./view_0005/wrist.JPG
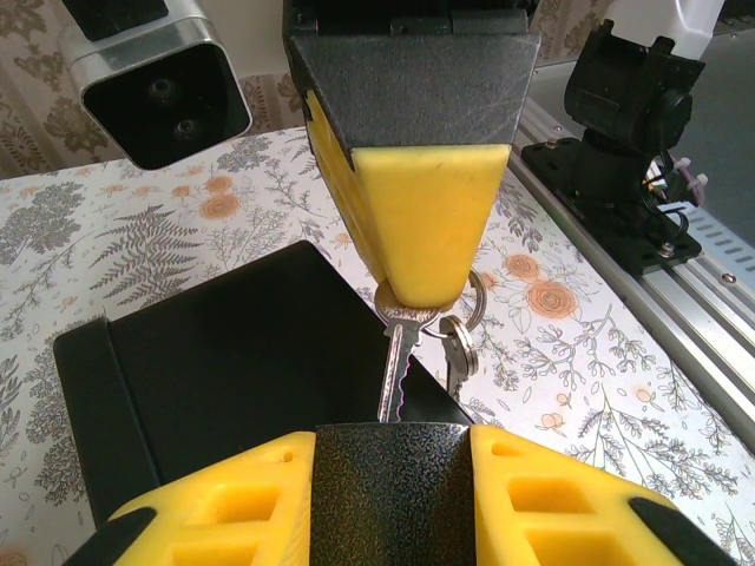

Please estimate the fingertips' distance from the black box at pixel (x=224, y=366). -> 61 mm
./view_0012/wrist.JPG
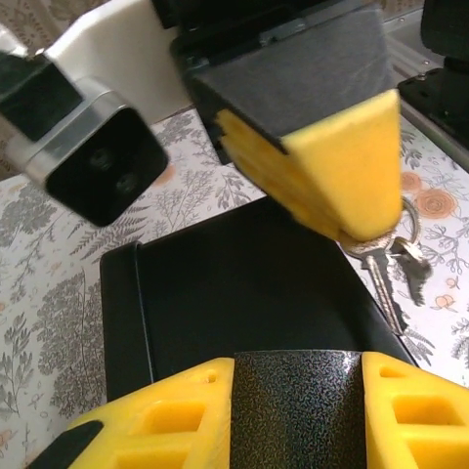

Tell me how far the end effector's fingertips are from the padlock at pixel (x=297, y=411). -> 14 mm
